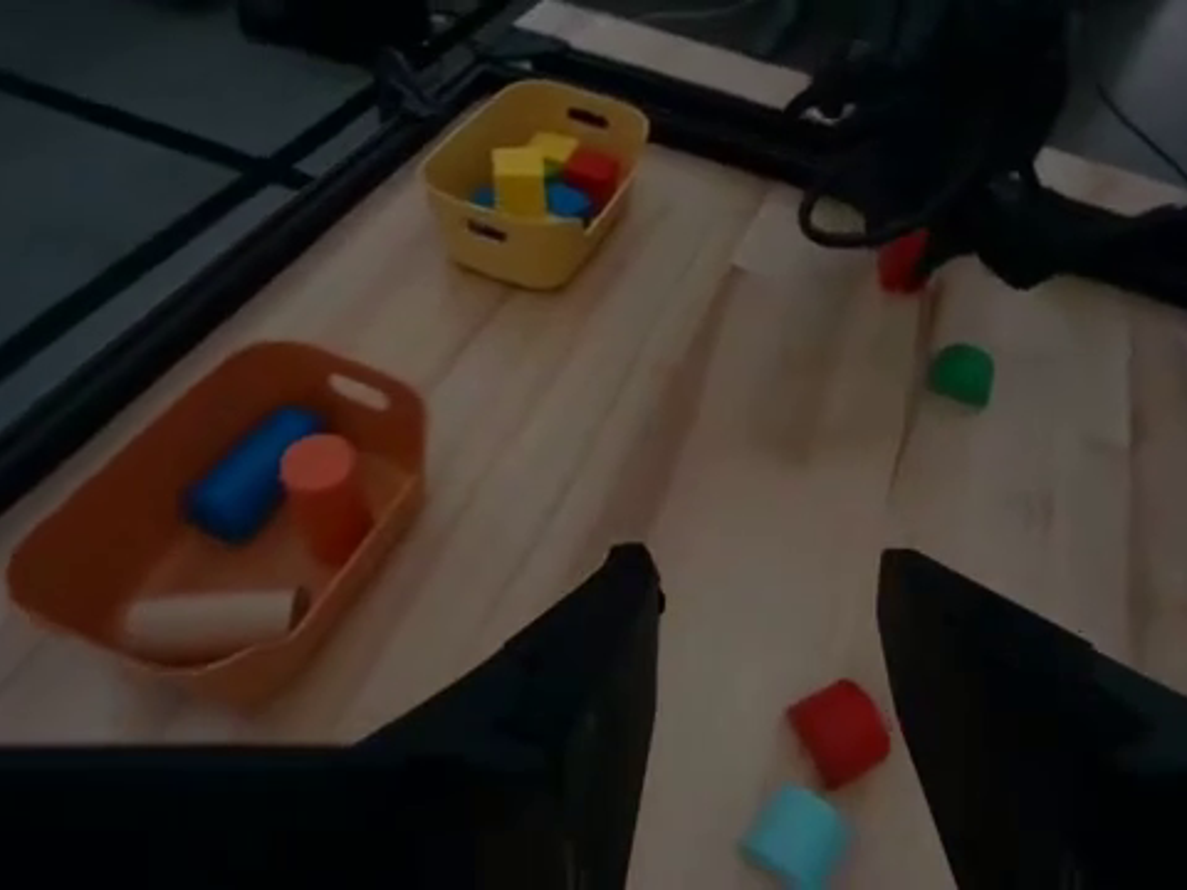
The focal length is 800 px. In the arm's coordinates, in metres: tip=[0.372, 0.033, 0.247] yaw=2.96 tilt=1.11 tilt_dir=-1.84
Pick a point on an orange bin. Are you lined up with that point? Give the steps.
Orange bin: at (63, 582)
Going straight down, the gripper lands: below the image
Error right in the image ≈ -0.231 m
Error up in the image ≈ 0.113 m
Image right, in the arm's axes = (cos(yaw), sin(yaw)) = (cos(2.96), sin(2.96)) = (-0.984, 0.181)
Image up, in the arm's axes = (-sin(yaw), cos(yaw)) = (-0.181, -0.984)
Move = error right × image right + error up × image up = -0.231 × (-0.984, 0.181) + 0.113 × (-0.181, -0.984) = (0.207, -0.153) m
Target = tip + move = (0.372, 0.033) + (0.207, -0.153) = (0.579, -0.120) m
Length of the move = √(0.207² + (-0.153)²) = 0.257 m
Lined up (within 0.02 m)? 0.257 ≥ 0.02, so no
